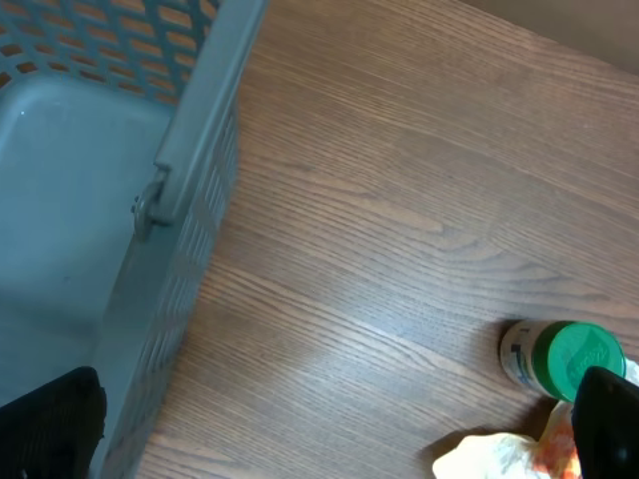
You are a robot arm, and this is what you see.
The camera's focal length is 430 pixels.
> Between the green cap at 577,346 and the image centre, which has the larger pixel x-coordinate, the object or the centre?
the object
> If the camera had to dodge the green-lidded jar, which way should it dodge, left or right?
left
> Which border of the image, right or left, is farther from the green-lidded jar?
left
